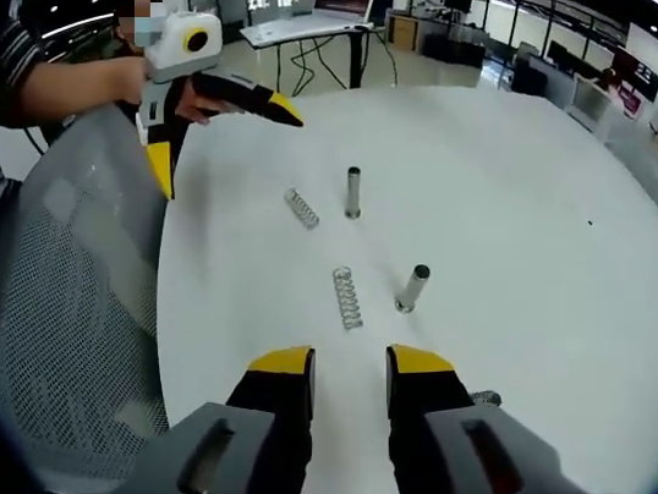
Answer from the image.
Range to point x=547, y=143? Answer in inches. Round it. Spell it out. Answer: fifteen inches
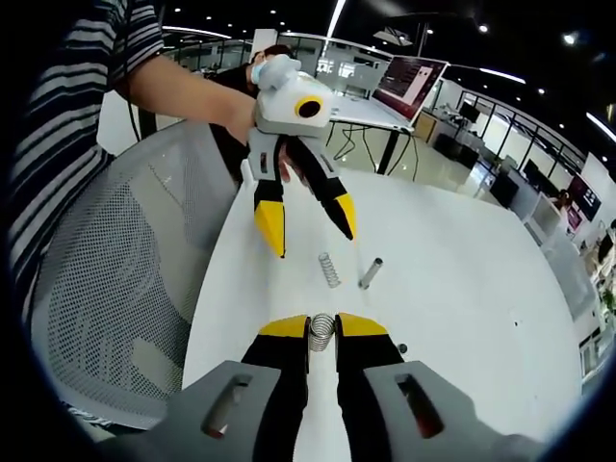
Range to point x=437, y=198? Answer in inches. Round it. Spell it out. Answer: twenty-one inches
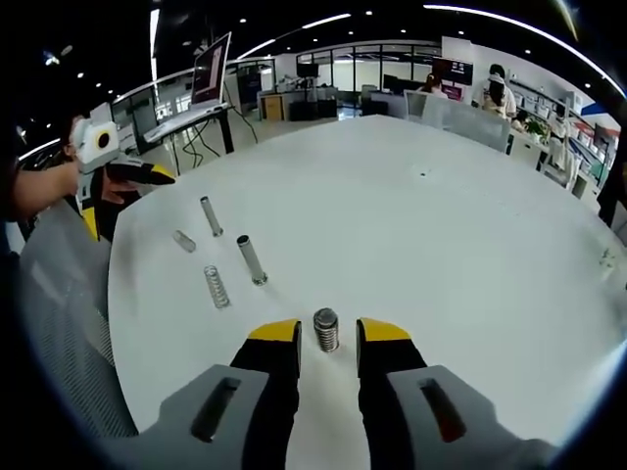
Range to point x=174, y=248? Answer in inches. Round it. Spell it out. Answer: ten inches
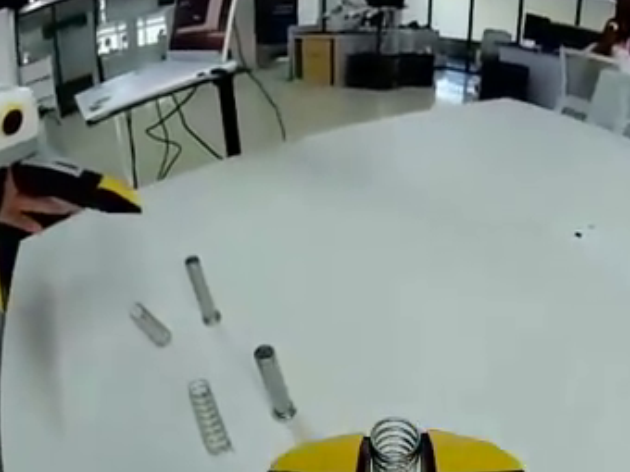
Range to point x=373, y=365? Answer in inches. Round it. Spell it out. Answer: ten inches
